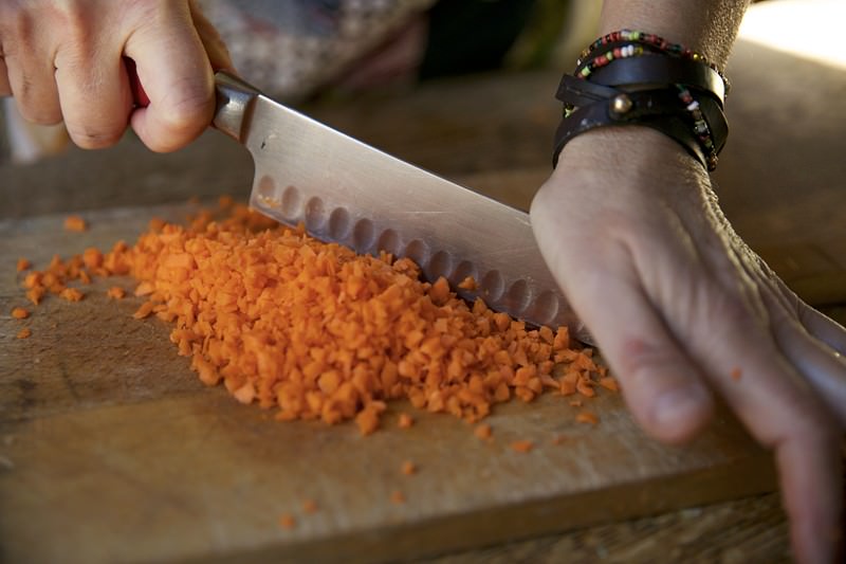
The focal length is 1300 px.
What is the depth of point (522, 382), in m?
0.400
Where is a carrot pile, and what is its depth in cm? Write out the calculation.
Position in the image: (325, 324)
Edge pixels: (20, 265), (612, 387)
Apparent size = √((612 - 20)² + (387 - 265)²) = 604 px
Actual size ≈ 18.9 cm
Distance = focal length × actual size / apparent size = 1300 × 18.9 / 604 = 40.7 cm
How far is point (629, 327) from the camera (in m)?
0.352
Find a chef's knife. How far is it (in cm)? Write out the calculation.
Position in the image: (388, 205)
Edge pixels: (217, 113), (588, 335)
Apparent size = √((588 - 217)² + (335 - 113)²) = 432 px
Actual size ≈ 14.9 cm
Distance = focal length × actual size / apparent size = 1300 × 14.9 / 432 = 44.8 cm
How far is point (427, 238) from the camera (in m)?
0.443
